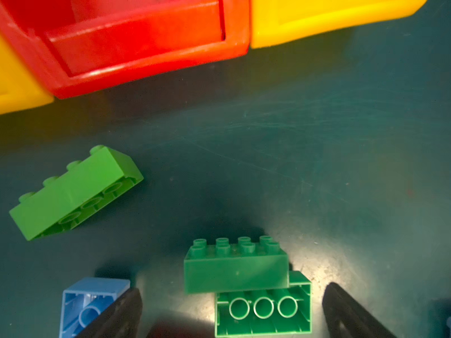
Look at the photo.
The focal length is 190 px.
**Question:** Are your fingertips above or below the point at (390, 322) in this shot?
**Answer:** The fingertips appear above the point at (390, 322) in the shot.

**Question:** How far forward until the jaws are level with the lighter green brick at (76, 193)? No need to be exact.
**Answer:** The lighter green brick at (76, 193): 0.03 metres.

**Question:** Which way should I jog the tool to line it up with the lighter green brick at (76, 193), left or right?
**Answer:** The lighter green brick at (76, 193)? left.

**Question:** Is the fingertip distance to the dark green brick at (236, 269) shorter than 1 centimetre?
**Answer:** no

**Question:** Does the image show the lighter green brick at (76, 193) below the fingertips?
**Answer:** No.

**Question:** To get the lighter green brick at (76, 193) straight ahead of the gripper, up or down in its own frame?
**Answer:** Go up.

